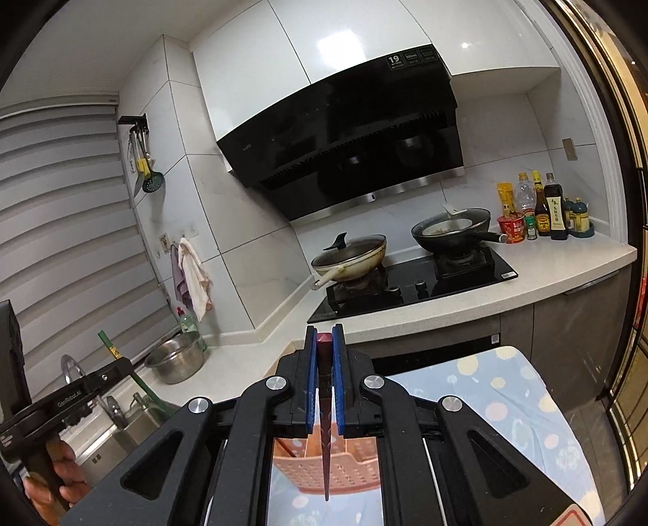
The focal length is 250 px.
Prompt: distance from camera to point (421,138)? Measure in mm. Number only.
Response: 836

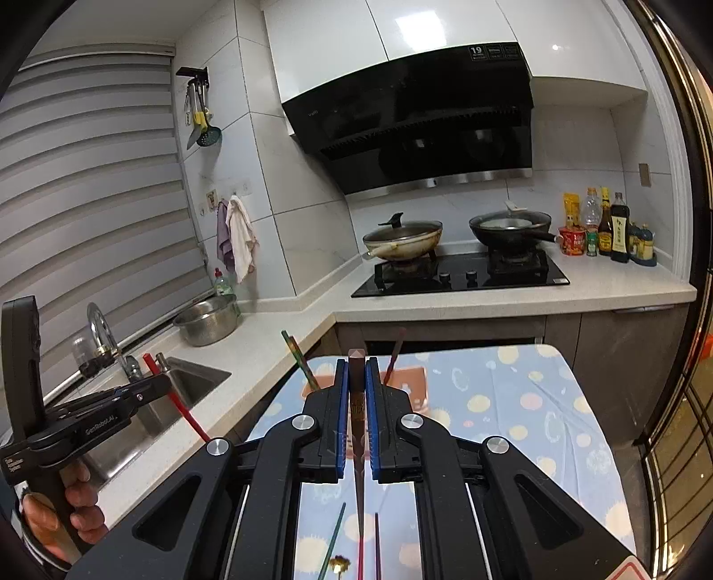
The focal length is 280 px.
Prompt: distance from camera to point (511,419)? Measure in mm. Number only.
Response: 403

